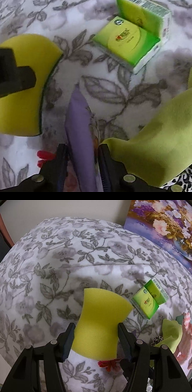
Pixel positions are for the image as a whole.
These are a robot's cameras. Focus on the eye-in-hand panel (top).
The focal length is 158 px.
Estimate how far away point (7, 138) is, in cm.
20.7
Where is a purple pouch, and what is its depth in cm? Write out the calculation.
Pixel: (80, 126)
Edge pixels: (69, 147), (93, 145)
Size in the image = sqrt((93 - 69)**2 + (147 - 145)**2) = 24 px
Physical size ~ 1.6 cm
Depth = focal length * physical size / size in the image = 158 * 1.6 / 24 = 10.5 cm
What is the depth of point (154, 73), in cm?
15.7
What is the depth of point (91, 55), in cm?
19.2
